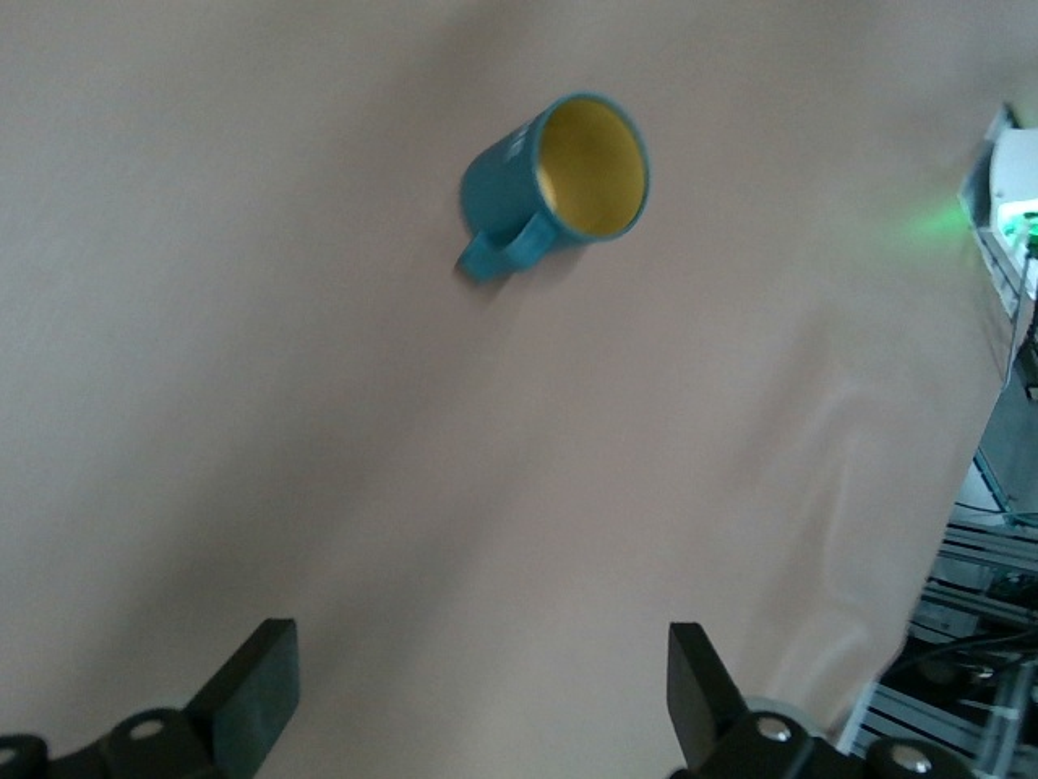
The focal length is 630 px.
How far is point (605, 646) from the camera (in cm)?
48.9
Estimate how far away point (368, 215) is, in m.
0.379
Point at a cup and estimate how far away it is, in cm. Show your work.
Position in the image: (563, 182)
Edge pixels: (463, 212), (645, 147)
Size in pixels = sqrt((645 - 463)**2 + (212 - 147)**2) = 193 px
Real size ~ 11.8 cm
Distance from the camera = focal length * real size / size in pixels = 630 * 11.8 / 193 = 38.5 cm
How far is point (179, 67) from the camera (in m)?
0.323
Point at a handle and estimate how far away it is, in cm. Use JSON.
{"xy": [484, 260], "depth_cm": 38.6}
